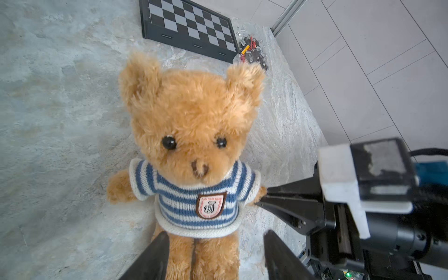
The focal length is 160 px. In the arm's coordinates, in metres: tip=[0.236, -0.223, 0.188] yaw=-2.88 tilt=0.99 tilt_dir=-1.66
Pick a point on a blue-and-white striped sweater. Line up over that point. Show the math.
Blue-and-white striped sweater: at (184, 221)
Spot straight below the gripper: (159, 233)
Error right in the image ≈ 0.011 m
Error up in the image ≈ 0.013 m
Image right, in the arm's axes = (cos(yaw), sin(yaw)) = (cos(-2.88), sin(-2.88)) = (-0.966, -0.259)
Image up, in the arm's axes = (-sin(yaw), cos(yaw)) = (0.259, -0.966)
Move = error right × image right + error up × image up = 0.011 × (-0.966, -0.259) + 0.013 × (0.259, -0.966) = (-0.007, -0.015) m
New position = tip + move = (0.236, -0.223) + (-0.007, -0.015) = (0.229, -0.238) m
Length of the move = √((-0.007)² + (-0.015)²) = 0.017 m
Lined up already (within 0.02 m)? 0.017 < 0.02, so yes
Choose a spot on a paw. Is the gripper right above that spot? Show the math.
Paw: at (120, 194)
Spot straight below the gripper: (159, 233)
Error right in the image ≈ -0.060 m
Error up in the image ≈ 0.041 m
Image right, in the arm's axes = (cos(yaw), sin(yaw)) = (cos(-2.88), sin(-2.88)) = (-0.966, -0.259)
Image up, in the arm's axes = (-sin(yaw), cos(yaw)) = (0.259, -0.966)
Move = error right × image right + error up × image up = -0.060 × (-0.966, -0.259) + 0.041 × (0.259, -0.966) = (0.069, -0.024) m
New position = tip + move = (0.236, -0.223) + (0.069, -0.024) = (0.305, -0.247) m
Length of the move = √(0.069² + (-0.024)²) = 0.073 m
Lined up (within 0.02 m)? 0.073 ≥ 0.02, so no
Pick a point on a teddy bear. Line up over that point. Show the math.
Teddy bear: at (192, 110)
Spot straight below the gripper: (159, 233)
Error right in the image ≈ -0.016 m, after correcting for the viewing angle (in raw pixels, the point is right of the landing spot)
Error up in the image ≈ 0.092 m
Image right, in the arm's axes = (cos(yaw), sin(yaw)) = (cos(-2.88), sin(-2.88)) = (-0.966, -0.259)
Image up, in the arm's axes = (-sin(yaw), cos(yaw)) = (0.259, -0.966)
Move = error right × image right + error up × image up = -0.016 × (-0.966, -0.259) + 0.092 × (0.259, -0.966) = (0.039, -0.085) m
New position = tip + move = (0.236, -0.223) + (0.039, -0.085) = (0.275, -0.308) m
Length of the move = √(0.039² + (-0.085)²) = 0.094 m
Lined up already (within 0.02 m)? 0.094 ≥ 0.02, so no
